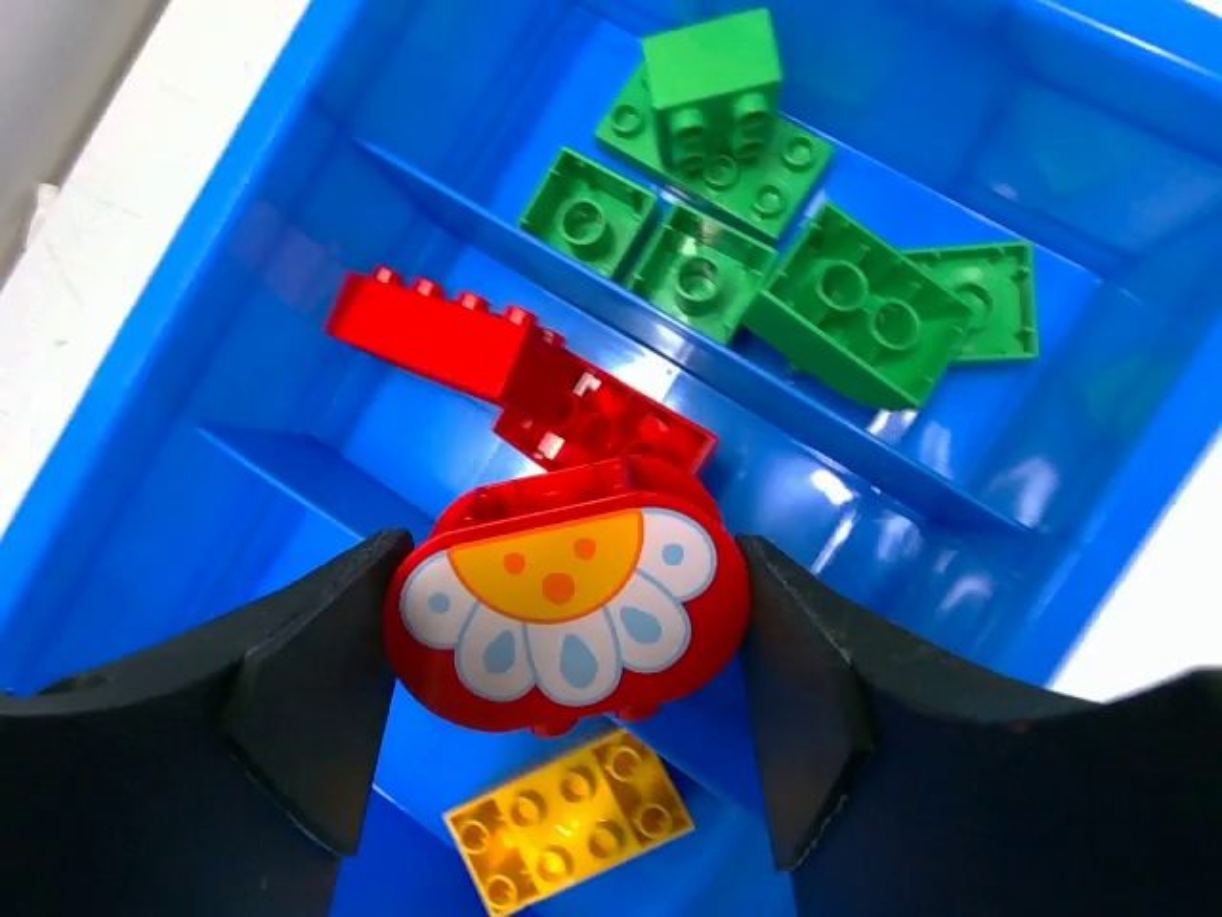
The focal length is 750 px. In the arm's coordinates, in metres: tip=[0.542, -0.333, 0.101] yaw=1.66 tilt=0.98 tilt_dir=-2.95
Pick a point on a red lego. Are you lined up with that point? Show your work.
Red lego: pixel (575, 593)
Going straight down, the gripper lands at: (569, 550)
Error right in the picture ~ 0.007 m
Error up in the picture ~ -0.006 m
Picture right, in the arm's axes = (cos(yaw), sin(yaw)) = (cos(1.66), sin(1.66)) = (-0.089, 0.996)
Picture up, in the arm's axes = (-sin(yaw), cos(yaw)) = (-0.996, -0.089)
Move = error right * picture right + error up * picture up = 0.007 * (-0.089, 0.996) + (-0.006) * (-0.996, -0.089) = (0.005, 0.008) m
Target = tip + move = (0.542, -0.333) + (0.005, 0.008) = (0.547, -0.325) m
Distance to move = sqrt(0.005**2 + 0.008**2) = 0.009 m
Lined up (within 0.02 m)? 0.009 < 0.02, so yes
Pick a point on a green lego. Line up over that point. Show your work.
Green lego: pixel (846, 306)
Going straight down, the gripper lands at: (569, 550)
Error right in the picture ~ 0.061 m
Error up in the picture ~ 0.060 m
Picture right, in the arm's axes = (cos(yaw), sin(yaw)) = (cos(1.66), sin(1.66)) = (-0.089, 0.996)
Picture up, in the arm's axes = (-sin(yaw), cos(yaw)) = (-0.996, -0.089)
Move = error right * picture right + error up * picture up = 0.061 * (-0.089, 0.996) + 0.060 * (-0.996, -0.089) = (-0.065, 0.055) m
Target = tip + move = (0.542, -0.333) + (-0.065, 0.055) = (0.477, -0.278) m
Distance to move = sqrt((-0.065)**2 + 0.055**2) = 0.085 m
Lined up before moving (within 0.02 m)? 0.085 >= 0.02, so no
